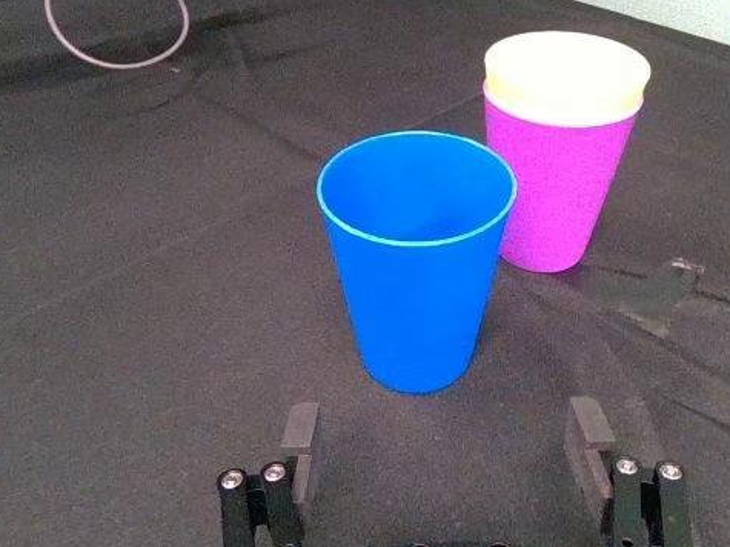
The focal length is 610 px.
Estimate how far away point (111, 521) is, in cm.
19.1
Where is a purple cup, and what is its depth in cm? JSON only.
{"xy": [560, 194], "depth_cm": 24.3}
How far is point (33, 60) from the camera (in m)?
0.478
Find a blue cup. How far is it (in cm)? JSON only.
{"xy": [415, 265], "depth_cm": 17.4}
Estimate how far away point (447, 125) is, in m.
0.390
